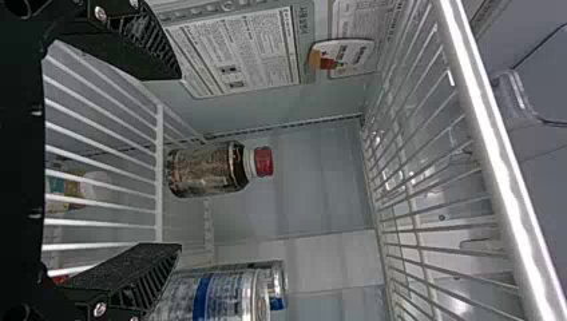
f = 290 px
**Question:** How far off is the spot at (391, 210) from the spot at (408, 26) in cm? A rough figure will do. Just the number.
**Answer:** 25

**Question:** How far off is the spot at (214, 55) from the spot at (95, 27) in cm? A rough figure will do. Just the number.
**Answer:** 21

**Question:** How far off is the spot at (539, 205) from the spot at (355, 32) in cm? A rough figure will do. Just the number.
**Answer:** 33

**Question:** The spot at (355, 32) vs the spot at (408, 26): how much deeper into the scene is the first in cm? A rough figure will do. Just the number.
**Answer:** 5

